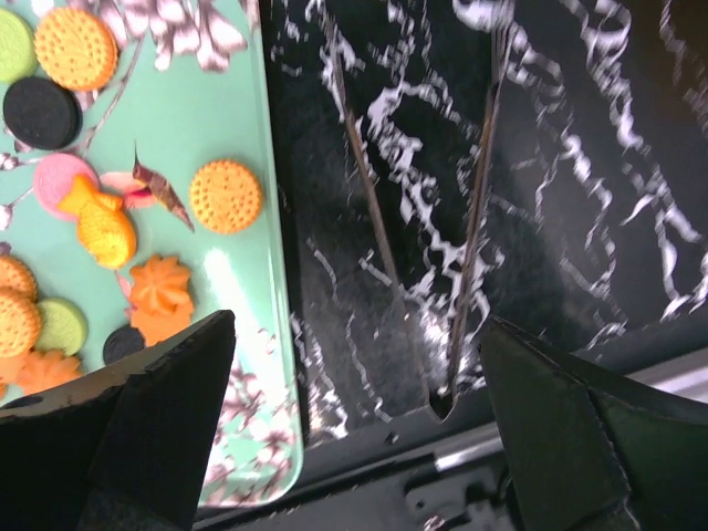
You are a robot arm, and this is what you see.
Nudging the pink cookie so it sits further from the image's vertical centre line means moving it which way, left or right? left
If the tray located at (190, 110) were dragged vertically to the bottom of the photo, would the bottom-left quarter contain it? yes
